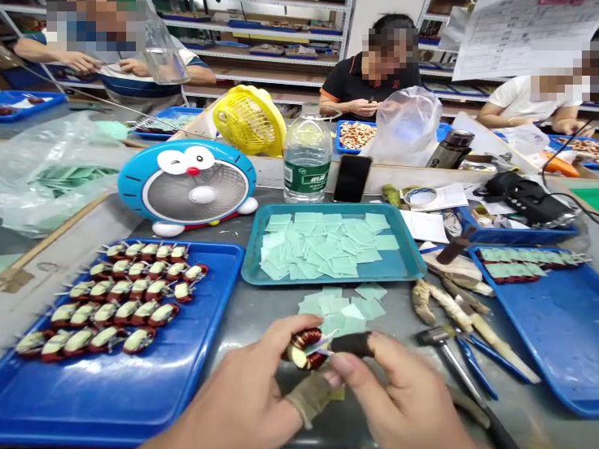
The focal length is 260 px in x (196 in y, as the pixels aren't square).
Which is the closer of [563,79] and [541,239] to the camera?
[541,239]

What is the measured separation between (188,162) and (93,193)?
0.205 m

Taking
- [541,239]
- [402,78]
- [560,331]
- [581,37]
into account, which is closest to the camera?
[581,37]

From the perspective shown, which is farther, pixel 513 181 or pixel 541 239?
pixel 541 239

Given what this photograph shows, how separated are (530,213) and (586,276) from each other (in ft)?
0.669

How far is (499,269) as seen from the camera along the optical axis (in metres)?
0.490

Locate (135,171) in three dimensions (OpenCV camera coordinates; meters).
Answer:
(-0.261, -0.117, 0.428)

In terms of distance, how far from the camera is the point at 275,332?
0.249 meters

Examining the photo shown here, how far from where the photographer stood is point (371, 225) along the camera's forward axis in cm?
59.8

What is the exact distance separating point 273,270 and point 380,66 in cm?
119.2

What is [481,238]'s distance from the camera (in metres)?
0.575

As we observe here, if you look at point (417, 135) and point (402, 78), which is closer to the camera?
point (417, 135)

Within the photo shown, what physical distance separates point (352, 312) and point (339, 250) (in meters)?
0.150

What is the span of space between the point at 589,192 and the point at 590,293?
0.340 metres

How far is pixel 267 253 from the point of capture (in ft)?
1.774

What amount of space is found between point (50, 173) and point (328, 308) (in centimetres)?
68.0

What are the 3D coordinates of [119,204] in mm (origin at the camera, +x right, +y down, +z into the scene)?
(-348, -55, 535)

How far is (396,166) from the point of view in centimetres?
60.8

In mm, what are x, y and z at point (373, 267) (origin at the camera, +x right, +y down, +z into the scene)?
(148, 109, 514)

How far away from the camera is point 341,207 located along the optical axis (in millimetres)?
629

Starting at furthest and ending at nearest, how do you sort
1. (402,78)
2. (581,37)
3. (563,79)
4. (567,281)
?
(402,78) > (563,79) > (567,281) > (581,37)

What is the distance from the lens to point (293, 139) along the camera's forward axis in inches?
19.44

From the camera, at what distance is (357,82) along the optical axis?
1.030 m
